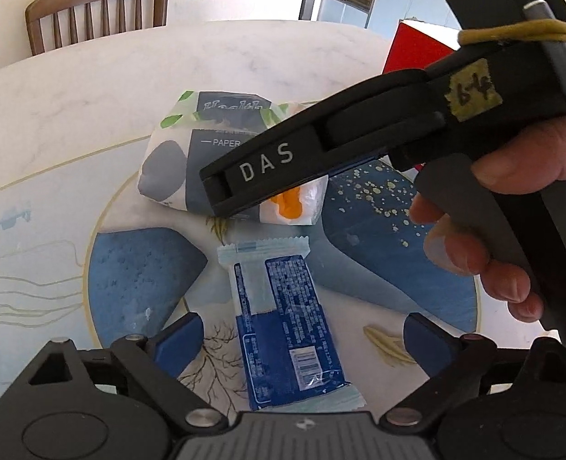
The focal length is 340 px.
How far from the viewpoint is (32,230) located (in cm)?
18.1

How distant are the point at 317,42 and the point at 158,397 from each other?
52.0 centimetres

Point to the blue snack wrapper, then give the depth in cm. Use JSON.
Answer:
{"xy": [282, 323], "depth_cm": 15.3}

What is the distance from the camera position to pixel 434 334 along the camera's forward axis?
0.335 ft

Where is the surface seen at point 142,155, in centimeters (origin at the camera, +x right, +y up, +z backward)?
(-10.7, 5.7, -24.0)

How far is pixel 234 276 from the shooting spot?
0.549 feet

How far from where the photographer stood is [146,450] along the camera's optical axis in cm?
4.8

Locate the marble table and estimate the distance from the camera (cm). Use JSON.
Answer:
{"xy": [79, 96], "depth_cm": 28.8}

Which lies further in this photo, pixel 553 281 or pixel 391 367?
pixel 391 367

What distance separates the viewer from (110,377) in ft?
0.27

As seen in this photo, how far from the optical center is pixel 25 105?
0.27 meters

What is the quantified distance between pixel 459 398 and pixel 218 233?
164 millimetres

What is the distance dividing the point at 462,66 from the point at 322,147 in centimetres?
4.8

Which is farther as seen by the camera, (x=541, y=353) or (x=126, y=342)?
(x=126, y=342)

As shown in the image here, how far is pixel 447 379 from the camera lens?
0.07 metres

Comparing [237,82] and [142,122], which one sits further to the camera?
[237,82]

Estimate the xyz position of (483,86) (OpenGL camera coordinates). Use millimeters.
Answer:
(54, 40, -75)

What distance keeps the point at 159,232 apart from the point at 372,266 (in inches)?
5.13

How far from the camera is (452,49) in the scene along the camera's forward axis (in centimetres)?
20.6
